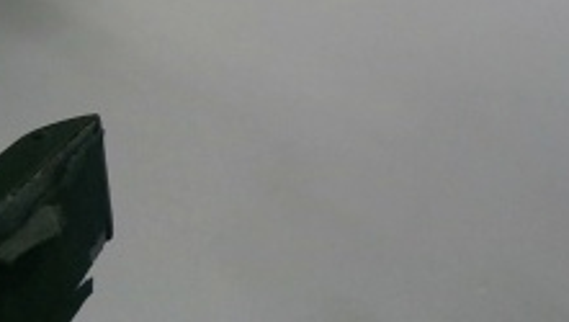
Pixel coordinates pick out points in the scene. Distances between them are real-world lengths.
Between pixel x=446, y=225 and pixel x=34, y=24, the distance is 24.7 cm.
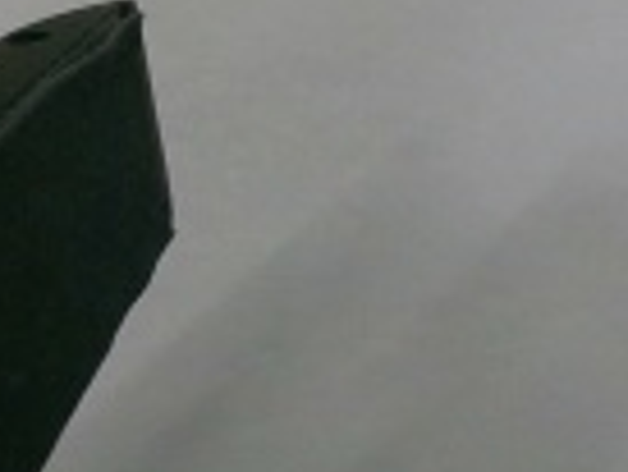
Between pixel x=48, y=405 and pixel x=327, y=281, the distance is 5.0 cm.
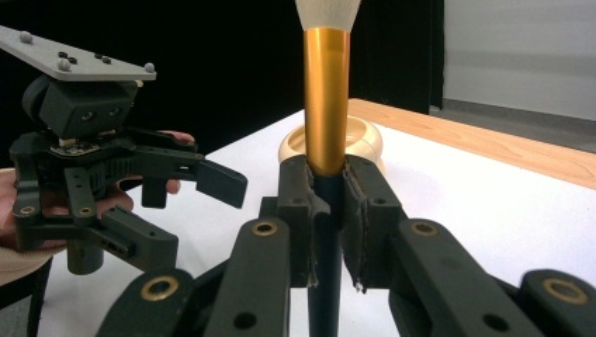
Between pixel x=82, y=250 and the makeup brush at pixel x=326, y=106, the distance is 22.6 cm.
